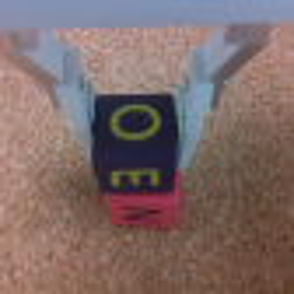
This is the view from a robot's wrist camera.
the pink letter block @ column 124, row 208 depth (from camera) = 18.2 cm
